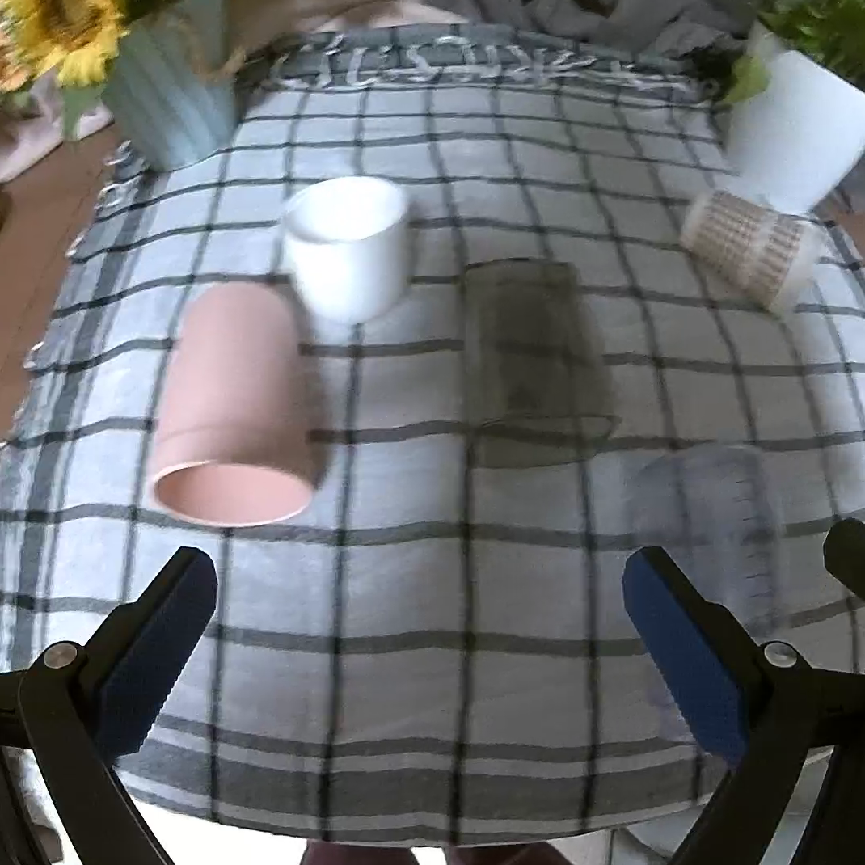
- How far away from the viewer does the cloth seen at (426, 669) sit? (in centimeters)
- 20.4 cm
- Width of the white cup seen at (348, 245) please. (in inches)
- 2.6 in
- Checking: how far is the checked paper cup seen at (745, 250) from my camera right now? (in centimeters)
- 25.9 cm
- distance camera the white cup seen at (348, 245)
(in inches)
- 8.8 in
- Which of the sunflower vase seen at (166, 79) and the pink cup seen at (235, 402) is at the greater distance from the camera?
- the sunflower vase
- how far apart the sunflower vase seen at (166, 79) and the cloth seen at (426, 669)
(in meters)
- 0.427 m
